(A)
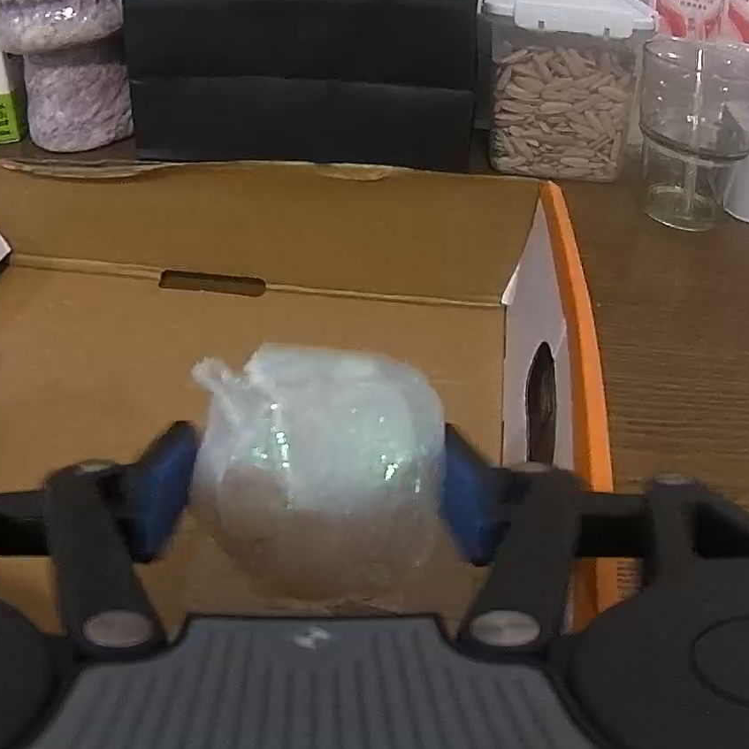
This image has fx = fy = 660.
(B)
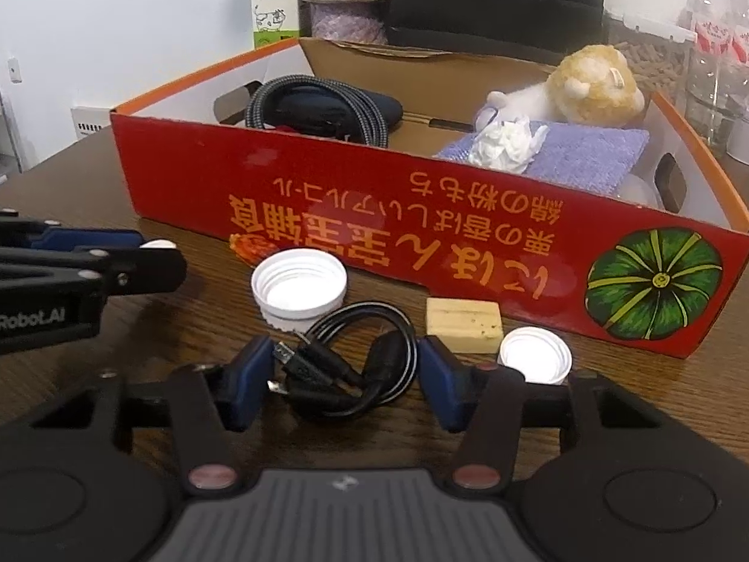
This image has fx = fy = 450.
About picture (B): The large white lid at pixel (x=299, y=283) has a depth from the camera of 197 millimetres.
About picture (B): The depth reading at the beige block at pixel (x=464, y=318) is 178 millimetres.
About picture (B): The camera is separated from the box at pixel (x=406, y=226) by 186 millimetres.
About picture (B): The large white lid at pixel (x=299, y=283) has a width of 42 millimetres.
